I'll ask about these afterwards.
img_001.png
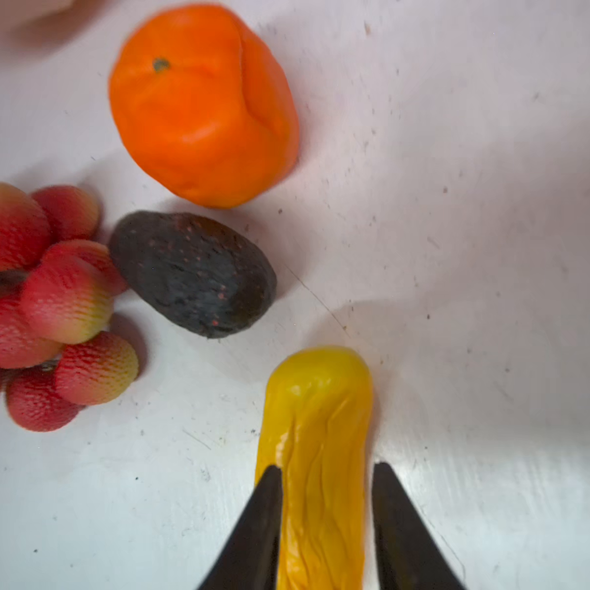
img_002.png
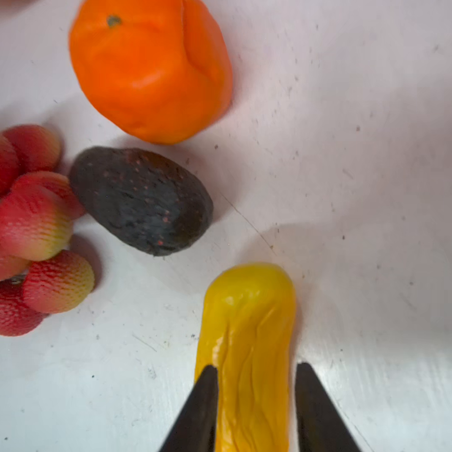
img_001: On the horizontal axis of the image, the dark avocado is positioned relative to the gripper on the left.
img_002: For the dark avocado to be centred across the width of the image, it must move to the right.
